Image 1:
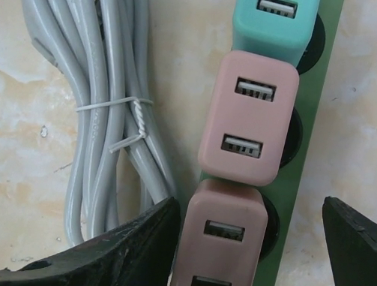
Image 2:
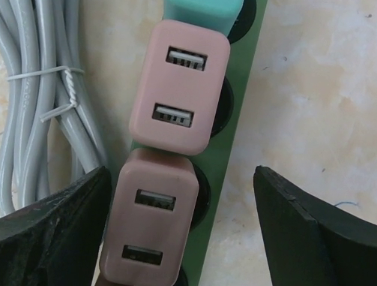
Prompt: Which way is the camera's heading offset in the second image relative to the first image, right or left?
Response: right

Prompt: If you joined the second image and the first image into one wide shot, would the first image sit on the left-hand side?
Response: yes

